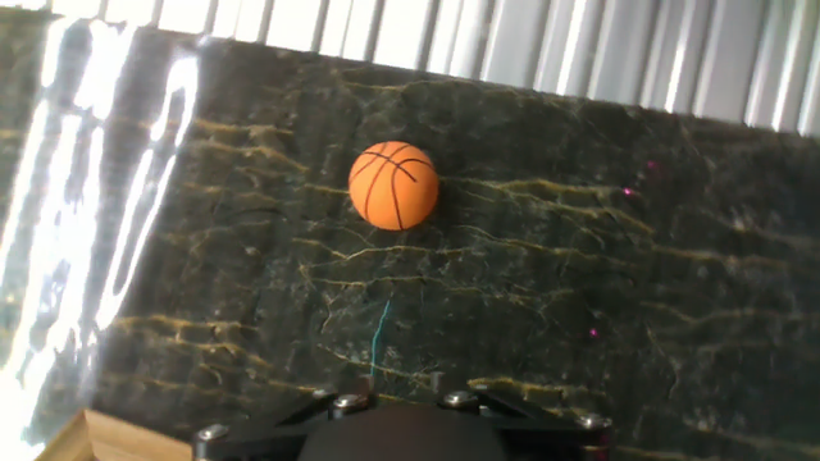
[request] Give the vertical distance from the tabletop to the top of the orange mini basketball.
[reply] around 5.9 cm
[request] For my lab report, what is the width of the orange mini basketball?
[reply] around 5.8 cm
